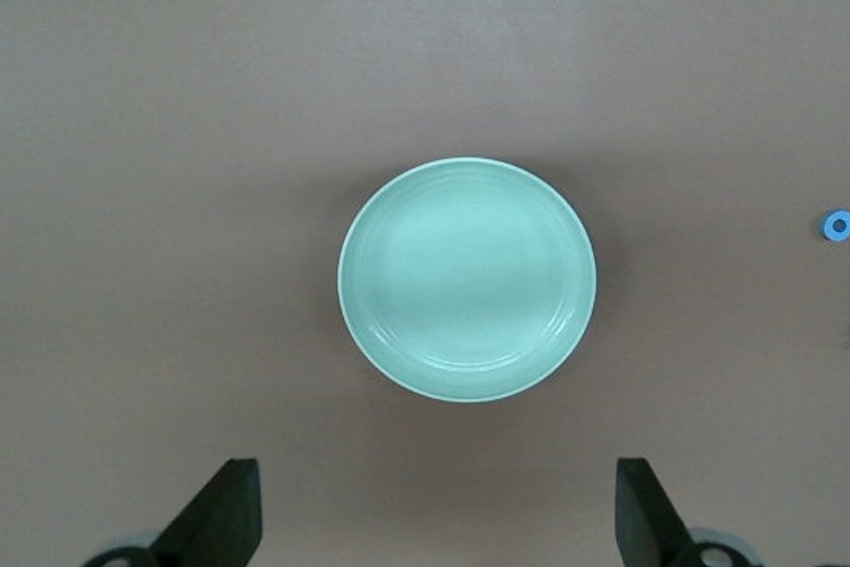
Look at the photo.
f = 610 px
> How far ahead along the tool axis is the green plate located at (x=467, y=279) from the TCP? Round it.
32 cm.
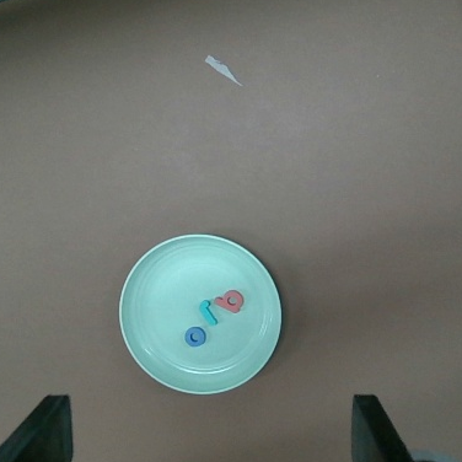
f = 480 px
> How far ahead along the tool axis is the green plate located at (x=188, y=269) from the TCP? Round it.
43 cm.
